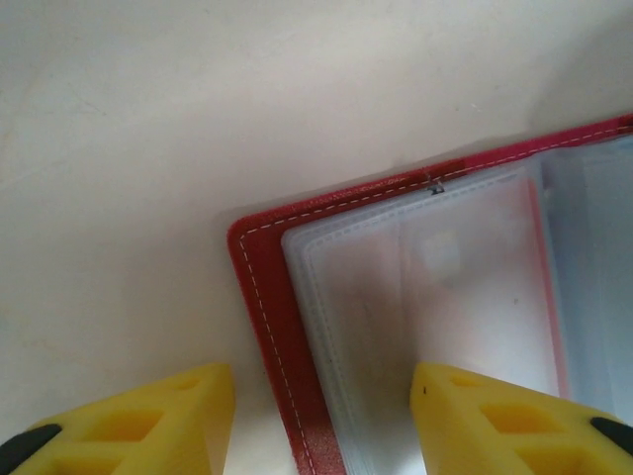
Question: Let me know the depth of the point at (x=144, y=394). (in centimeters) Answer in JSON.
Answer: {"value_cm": 7.5}

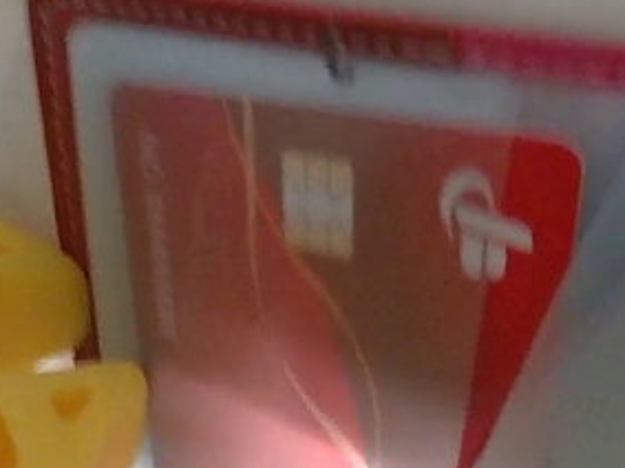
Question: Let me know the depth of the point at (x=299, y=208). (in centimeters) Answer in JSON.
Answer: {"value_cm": 10.1}

